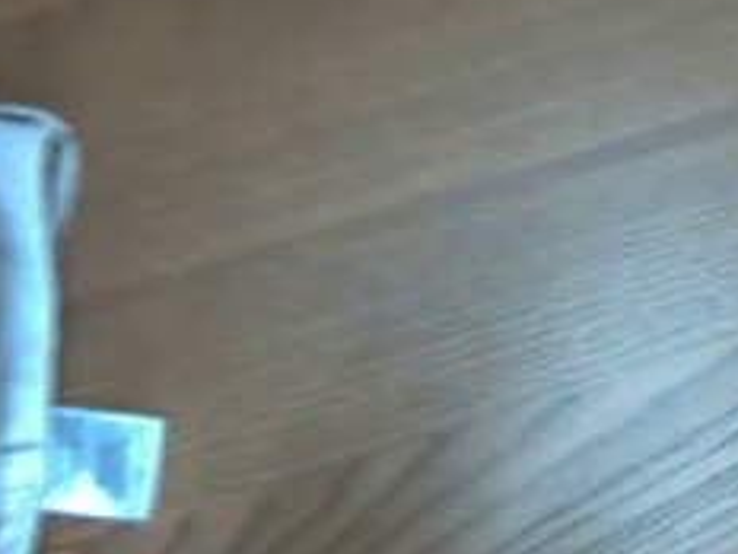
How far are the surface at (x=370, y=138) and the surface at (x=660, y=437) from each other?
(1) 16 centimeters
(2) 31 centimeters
(1)
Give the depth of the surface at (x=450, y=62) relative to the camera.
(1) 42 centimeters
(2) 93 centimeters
(1)
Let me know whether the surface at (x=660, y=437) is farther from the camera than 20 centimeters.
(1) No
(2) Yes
(2)
